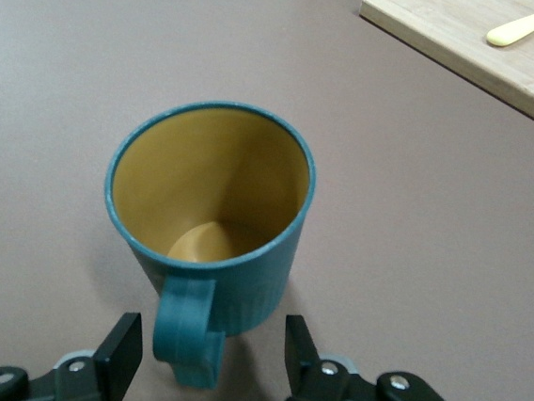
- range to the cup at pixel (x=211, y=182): 20.4 centimeters.
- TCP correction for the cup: Left 0.4 centimeters, then up 7.1 centimeters.
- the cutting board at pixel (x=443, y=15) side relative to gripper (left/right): Right.
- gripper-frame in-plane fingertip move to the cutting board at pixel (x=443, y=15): Right 21.6 centimeters, then up 23.3 centimeters.
